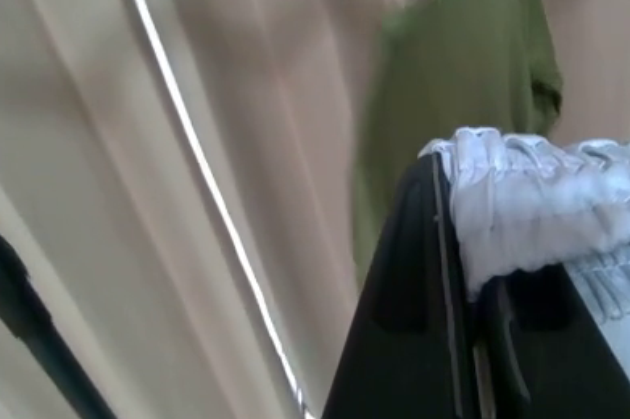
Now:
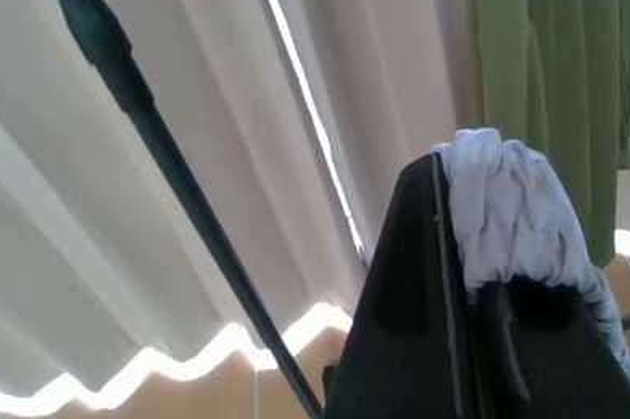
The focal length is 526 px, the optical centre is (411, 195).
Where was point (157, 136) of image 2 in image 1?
[54, 356]
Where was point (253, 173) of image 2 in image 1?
[184, 333]
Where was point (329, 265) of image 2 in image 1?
[267, 417]
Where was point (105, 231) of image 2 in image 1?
[21, 396]
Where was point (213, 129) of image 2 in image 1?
[142, 294]
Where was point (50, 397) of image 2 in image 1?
out of view
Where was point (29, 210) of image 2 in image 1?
out of view
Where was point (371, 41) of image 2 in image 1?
[304, 210]
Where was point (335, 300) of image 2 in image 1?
out of view
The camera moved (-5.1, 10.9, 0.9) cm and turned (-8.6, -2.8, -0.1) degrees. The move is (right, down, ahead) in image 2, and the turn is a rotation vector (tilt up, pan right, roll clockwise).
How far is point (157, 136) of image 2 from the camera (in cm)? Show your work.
Same point in image 1: (54, 356)
Lens distortion: small
Without the rotation = (54, 356) rotated by (8.6, 2.8, 0.1) degrees = (101, 269)
Parallax in y = 269 − 136 = 133 px
Pixels from centre = 269 − 195 = 74 px
Depth = (focal length × move down − pixels from centre × move ahead) ÷ parallax = (526 × 10.9 − 74 × 0.9) ÷ 133 = (5733.4 − 66.6) ÷ 133 = 5666.8 ÷ 133 = 42.6 cm
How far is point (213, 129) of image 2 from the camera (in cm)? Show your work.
Same point in image 1: (142, 294)
Lens distortion: small
Without the rotation = (142, 294) rotated by (8.6, 2.8, 0.1) degrees = (178, 212)
Parallax in y = 212 − 129 = 83 px
Pixels from centre = 212 − 195 = 17 px
Depth = (focal length × move down − pixels from centre × move ahead) ÷ parallax = (526 × 10.9 − 17 × 0.9) ÷ 83 = (5733.4 − 15.3) ÷ 83 = 5718.1 ÷ 83 = 68.9 cm
